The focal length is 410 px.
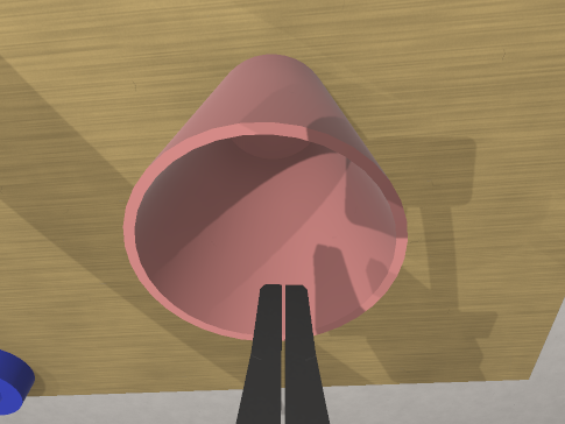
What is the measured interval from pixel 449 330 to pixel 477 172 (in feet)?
0.418

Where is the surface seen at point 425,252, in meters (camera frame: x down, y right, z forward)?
(0.024, 0.086, 0.249)

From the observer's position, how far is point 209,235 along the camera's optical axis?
154 mm

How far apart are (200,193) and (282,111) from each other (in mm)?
70

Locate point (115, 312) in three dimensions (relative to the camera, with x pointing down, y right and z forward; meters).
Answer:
(0.069, -0.115, 0.281)

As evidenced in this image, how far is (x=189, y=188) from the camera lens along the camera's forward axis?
15.2cm

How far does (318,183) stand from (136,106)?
0.096 m

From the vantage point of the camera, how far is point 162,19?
17.1 centimetres

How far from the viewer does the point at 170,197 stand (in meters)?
0.135

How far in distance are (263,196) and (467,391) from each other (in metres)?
1.964

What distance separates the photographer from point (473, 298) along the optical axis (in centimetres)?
27.3

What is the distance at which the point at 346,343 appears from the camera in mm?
300

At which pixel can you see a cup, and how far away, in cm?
[266, 206], 18.0 cm

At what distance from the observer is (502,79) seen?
0.188 metres

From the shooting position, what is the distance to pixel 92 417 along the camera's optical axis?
1.942m
